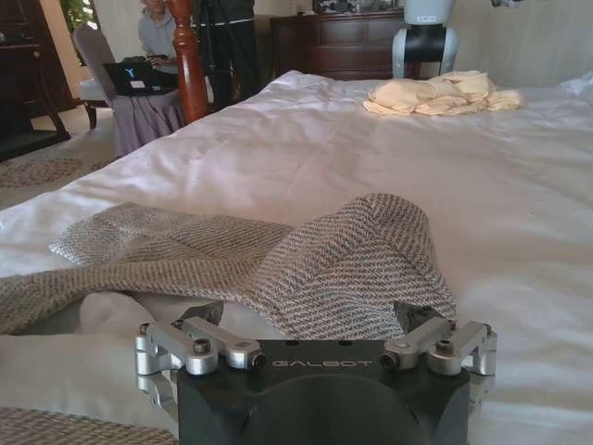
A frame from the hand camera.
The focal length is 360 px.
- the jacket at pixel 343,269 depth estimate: 10 in.
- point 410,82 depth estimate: 39 in.
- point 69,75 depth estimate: 178 in.
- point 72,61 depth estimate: 179 in.
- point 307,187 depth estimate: 23 in.
